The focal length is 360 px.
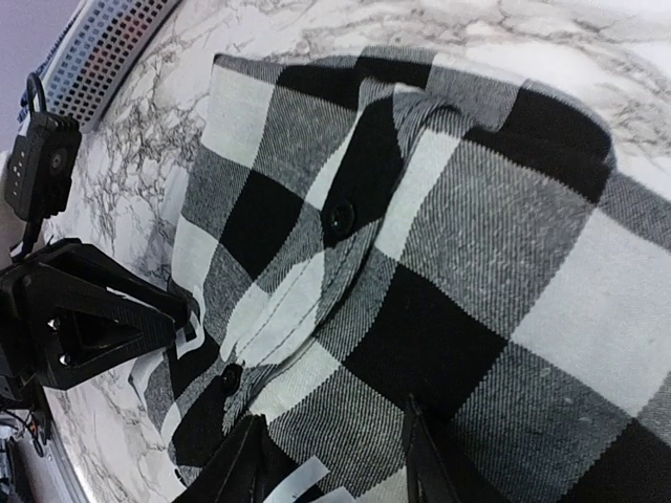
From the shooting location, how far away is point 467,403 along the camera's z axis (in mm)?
84

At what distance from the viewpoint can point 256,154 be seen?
0.149 m

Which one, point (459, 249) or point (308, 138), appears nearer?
point (459, 249)

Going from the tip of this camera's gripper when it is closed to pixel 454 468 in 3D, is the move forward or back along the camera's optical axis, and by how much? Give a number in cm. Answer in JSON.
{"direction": "back", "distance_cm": 3.2}

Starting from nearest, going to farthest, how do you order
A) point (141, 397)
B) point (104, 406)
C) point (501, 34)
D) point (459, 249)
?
point (459, 249)
point (501, 34)
point (141, 397)
point (104, 406)

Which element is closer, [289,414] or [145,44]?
[289,414]

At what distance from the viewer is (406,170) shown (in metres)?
0.101

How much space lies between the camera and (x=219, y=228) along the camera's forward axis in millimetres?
159

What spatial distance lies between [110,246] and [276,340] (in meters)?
0.262

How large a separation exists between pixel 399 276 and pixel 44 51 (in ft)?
2.413

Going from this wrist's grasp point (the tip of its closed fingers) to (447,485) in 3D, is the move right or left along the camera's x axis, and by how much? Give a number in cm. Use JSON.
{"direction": "right", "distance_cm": 2.3}

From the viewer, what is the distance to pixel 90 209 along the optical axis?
1.186 feet

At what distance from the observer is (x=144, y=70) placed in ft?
1.185

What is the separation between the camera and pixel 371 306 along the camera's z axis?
104 millimetres

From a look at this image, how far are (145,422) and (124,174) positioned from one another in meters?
0.232

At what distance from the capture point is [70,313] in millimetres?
153

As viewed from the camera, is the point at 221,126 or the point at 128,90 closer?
the point at 221,126

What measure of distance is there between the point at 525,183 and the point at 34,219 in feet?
0.689

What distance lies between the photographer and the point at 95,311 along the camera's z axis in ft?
0.489

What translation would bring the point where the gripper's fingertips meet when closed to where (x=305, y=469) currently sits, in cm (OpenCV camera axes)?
(-0.8, 1.7, 0.5)

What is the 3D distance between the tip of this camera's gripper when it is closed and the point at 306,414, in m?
0.014

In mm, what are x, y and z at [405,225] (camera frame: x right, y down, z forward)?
(22, -6, 100)

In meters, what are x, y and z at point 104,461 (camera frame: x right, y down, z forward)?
(-0.214, 0.205, 0.261)

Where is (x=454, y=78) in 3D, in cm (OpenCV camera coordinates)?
(5.0, -6.7, 12.5)

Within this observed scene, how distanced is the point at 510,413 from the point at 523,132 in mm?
89

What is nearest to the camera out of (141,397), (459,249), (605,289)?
(605,289)

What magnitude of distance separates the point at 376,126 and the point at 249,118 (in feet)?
0.222
